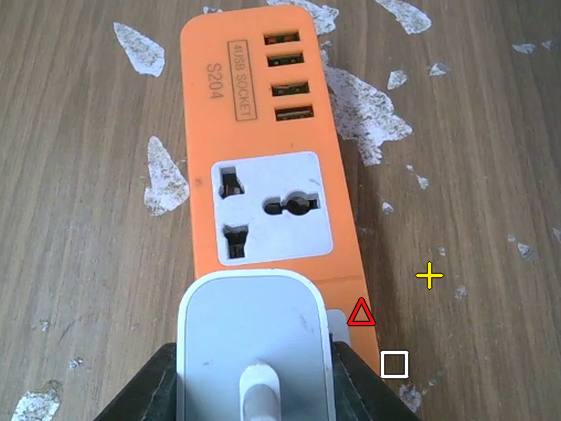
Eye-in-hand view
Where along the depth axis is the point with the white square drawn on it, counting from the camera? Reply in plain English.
Maybe 14.5 centimetres.
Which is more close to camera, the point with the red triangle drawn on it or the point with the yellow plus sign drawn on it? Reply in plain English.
I'd say the point with the red triangle drawn on it.
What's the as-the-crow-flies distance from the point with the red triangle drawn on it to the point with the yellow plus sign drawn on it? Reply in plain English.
About 4.7 centimetres, straight-line.
